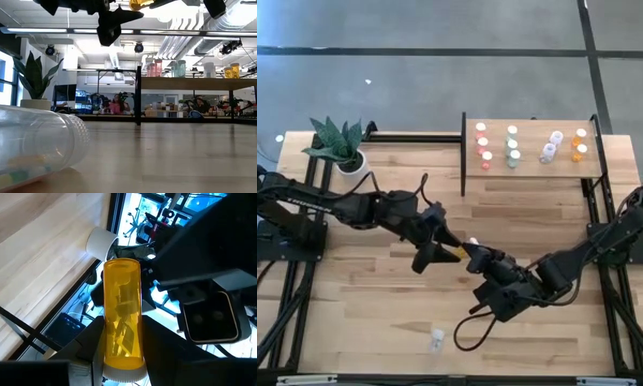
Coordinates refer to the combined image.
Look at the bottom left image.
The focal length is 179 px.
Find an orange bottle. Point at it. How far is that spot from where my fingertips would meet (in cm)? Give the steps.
Where the fingertips would meet: pixel (124, 323), depth ≈ 10.9 cm
Orange bottle: pixel (121, 312), depth ≈ 9.7 cm
Ahead = object depth - fingertip depth = 9.7 - 10.9 = -1.2 cm
Right of the fingertips ≈ -0.3 cm
Down from the fingertips ≈ -0.8 cm
Total distance = √(ahead² + right² + down²) = √((-1.2)² + (-0.3)² + (-0.8)²) = 1.5 cm
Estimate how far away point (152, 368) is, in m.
0.080
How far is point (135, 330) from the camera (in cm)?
9.4
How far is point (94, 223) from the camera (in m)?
0.542
